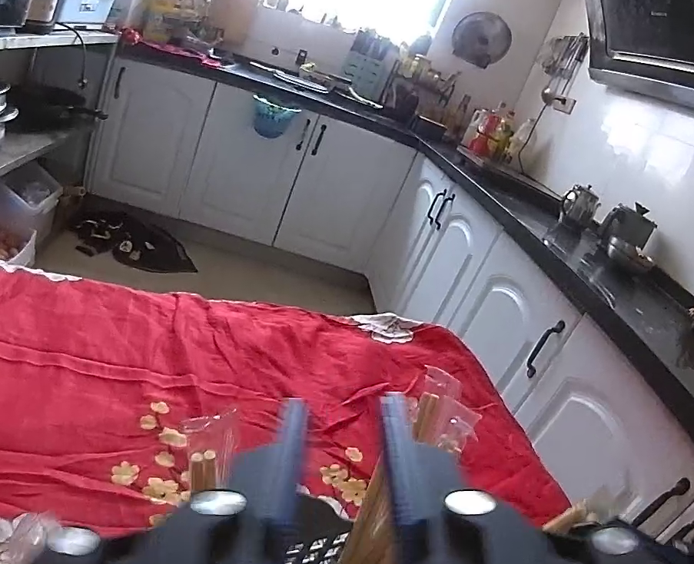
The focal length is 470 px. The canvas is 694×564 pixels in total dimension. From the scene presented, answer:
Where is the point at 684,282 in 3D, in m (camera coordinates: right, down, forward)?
(0.940, -0.010, 1.079)

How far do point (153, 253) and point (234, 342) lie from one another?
4.549 feet

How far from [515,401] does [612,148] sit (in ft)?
3.829

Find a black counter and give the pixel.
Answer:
[631,290]

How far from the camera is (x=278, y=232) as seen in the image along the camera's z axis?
6.350ft

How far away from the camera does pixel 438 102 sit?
2.153 metres

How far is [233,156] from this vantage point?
1.751 metres

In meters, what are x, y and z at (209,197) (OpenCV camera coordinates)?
(-0.549, -0.344, 1.829)

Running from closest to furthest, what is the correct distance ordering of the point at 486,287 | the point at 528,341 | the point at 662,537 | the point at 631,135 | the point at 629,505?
the point at 662,537 < the point at 629,505 < the point at 528,341 < the point at 486,287 < the point at 631,135

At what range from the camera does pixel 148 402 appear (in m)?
0.377

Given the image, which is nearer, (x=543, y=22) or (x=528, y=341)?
(x=528, y=341)

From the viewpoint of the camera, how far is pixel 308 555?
21.6 centimetres

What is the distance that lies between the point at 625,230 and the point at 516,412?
2.317 ft

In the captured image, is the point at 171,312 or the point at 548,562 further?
the point at 171,312

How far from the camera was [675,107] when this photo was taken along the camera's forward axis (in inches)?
47.61

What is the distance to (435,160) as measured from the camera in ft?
5.203

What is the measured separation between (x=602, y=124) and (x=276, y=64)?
1.485 m

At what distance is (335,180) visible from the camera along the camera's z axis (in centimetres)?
184.2
